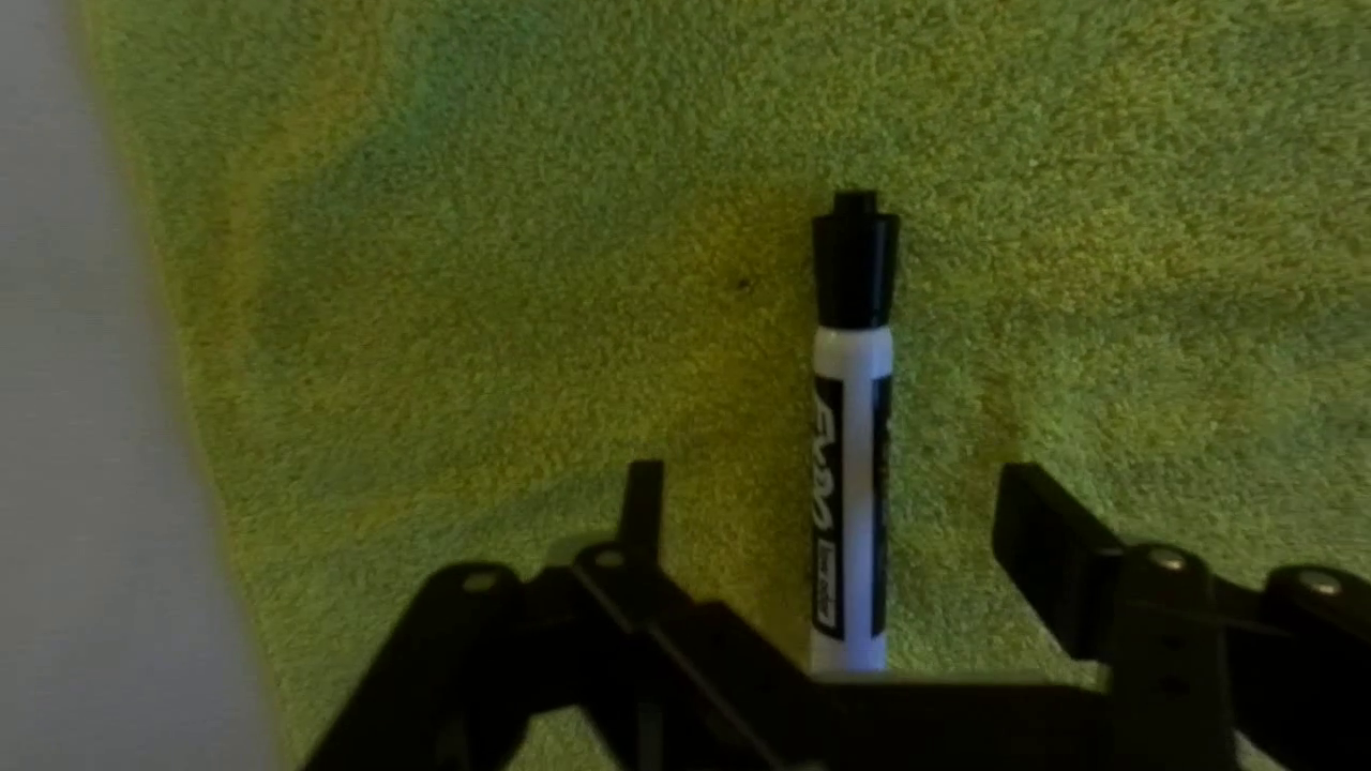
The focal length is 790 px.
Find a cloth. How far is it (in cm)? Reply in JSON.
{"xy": [482, 268], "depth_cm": 19.2}
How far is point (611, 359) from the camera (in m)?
0.194
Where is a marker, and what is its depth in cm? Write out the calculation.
Location: (857, 481)
Endpoints: (815, 431), (887, 432)
Apparent span = √((887 − 815)² + (432 − 431)²) = 72 px
Real span ≈ 1.6 cm
Distance = focal length × real span ÷ apparent span = 790 × 1.6 ÷ 72 = 17.6 cm
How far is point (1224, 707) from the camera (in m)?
0.083
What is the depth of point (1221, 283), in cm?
16.5
